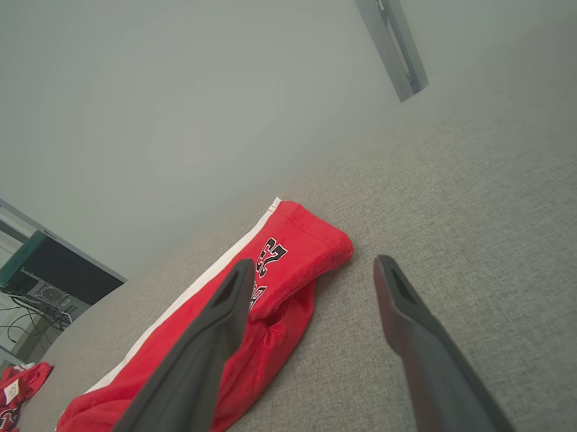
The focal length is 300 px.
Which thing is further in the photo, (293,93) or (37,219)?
(37,219)

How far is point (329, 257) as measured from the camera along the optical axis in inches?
7.88

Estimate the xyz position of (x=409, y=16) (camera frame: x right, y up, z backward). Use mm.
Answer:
(231, 382, -574)

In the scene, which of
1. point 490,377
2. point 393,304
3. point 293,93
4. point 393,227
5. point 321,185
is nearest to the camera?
point 393,304

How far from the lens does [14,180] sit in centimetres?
77.9

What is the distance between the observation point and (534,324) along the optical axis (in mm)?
123

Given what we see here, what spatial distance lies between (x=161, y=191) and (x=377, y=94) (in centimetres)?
57.5

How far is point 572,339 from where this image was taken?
11.2 centimetres

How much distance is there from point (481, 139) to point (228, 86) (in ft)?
1.78

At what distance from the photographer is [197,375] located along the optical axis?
0.07 metres

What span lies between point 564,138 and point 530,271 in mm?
108

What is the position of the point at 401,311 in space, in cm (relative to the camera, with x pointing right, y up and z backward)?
(3.1, -2.6, -7.8)

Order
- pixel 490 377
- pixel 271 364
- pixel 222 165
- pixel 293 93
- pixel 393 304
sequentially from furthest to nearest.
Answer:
pixel 222 165 → pixel 293 93 → pixel 271 364 → pixel 490 377 → pixel 393 304

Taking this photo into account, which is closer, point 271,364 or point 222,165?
point 271,364

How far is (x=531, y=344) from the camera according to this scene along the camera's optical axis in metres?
0.12

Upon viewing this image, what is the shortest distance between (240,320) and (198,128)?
26.77 inches

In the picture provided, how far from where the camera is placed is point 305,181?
0.37 metres

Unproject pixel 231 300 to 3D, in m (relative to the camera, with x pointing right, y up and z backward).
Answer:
(-0.016, -0.025, -0.086)

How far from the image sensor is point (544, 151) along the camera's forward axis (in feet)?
0.60

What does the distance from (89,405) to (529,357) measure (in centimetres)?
30.3

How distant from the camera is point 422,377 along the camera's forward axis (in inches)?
2.42

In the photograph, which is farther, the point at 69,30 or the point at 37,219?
the point at 37,219

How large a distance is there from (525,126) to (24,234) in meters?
2.33
